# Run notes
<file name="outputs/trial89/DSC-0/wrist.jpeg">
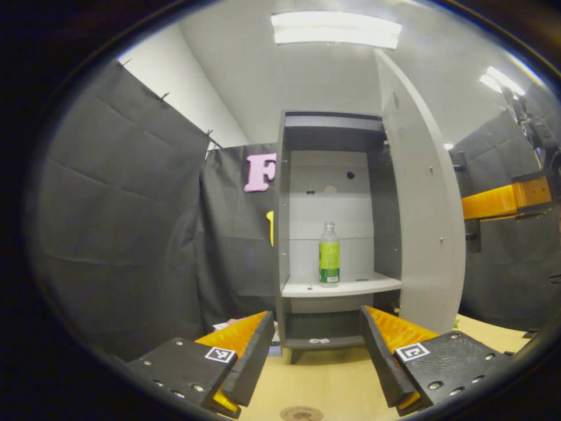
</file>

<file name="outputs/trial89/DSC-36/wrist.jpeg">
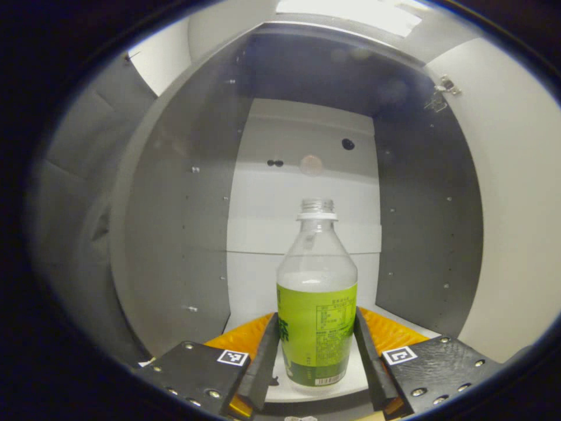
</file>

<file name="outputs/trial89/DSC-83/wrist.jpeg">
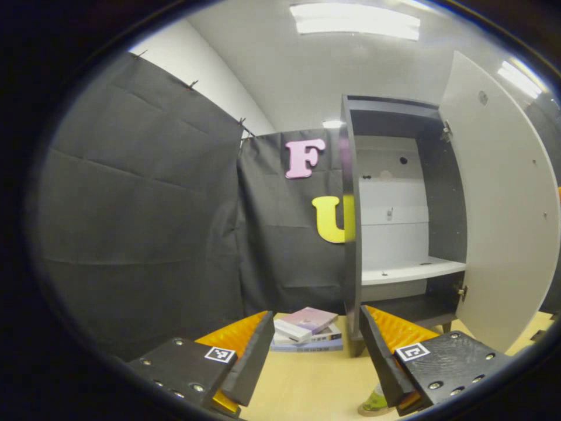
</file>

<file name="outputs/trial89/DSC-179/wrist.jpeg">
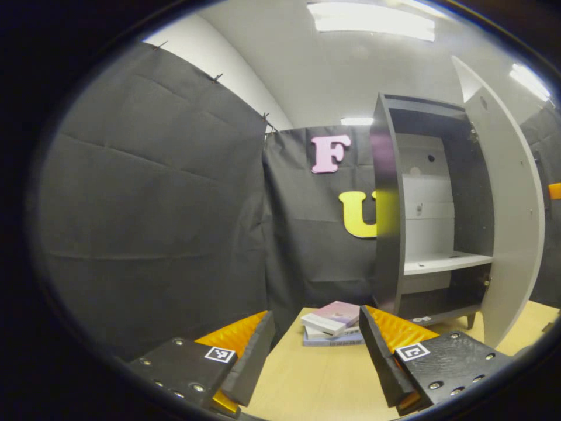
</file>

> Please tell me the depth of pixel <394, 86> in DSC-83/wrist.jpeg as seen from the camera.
160 centimetres
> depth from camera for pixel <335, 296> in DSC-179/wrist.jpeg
97 centimetres
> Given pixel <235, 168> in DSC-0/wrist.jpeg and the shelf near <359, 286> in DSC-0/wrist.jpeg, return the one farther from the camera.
pixel <235, 168> in DSC-0/wrist.jpeg
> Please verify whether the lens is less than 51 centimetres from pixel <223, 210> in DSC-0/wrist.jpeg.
no
